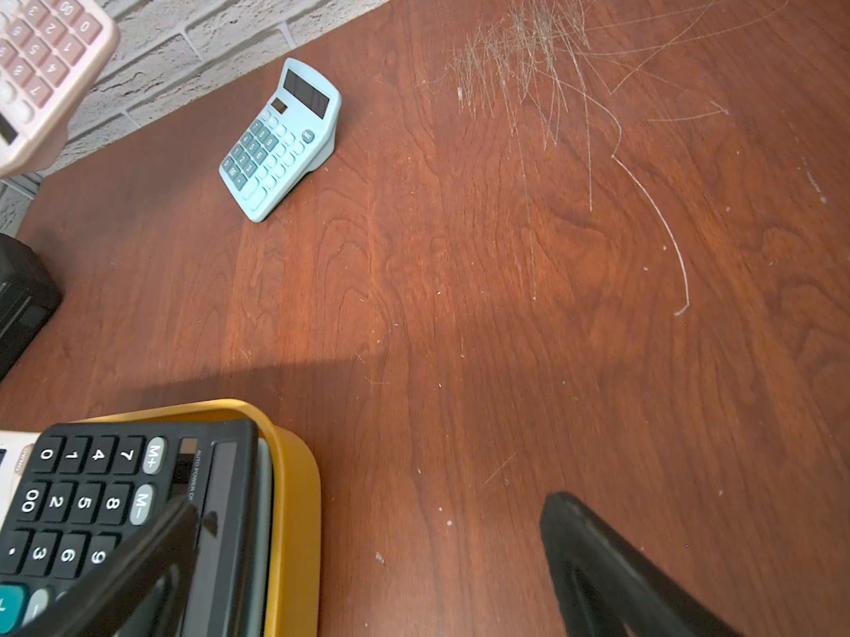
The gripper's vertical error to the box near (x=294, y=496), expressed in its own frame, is 7.8 cm down.
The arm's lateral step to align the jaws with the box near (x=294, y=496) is 4.3 cm to the left.
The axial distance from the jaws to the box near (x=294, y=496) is 6.6 cm.
